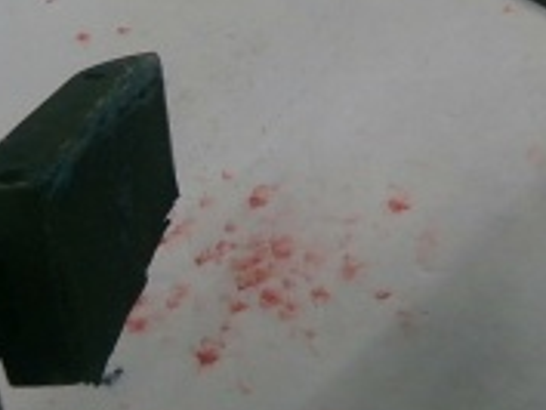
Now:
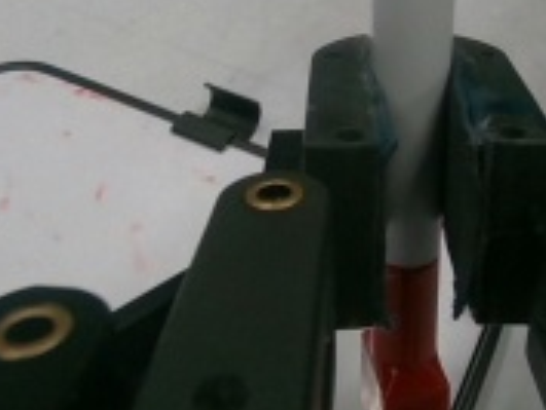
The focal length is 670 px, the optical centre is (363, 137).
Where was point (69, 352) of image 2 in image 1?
on the gripper
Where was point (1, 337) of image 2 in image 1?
on the gripper
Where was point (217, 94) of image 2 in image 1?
out of view
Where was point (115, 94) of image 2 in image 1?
out of view
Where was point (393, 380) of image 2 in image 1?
out of view
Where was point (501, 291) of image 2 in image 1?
on the gripper
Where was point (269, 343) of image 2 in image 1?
on the gripper
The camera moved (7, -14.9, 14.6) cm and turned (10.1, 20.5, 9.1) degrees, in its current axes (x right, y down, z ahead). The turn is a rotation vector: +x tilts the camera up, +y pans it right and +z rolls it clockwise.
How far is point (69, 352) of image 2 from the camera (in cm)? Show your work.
In image 1: it moves with the camera, so can't triangulate
Depth by eye ≈ 5.4 cm
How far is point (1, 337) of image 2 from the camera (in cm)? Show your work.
In image 1: it moves with the camera, so can't triangulate
Depth by eye ≈ 5.6 cm
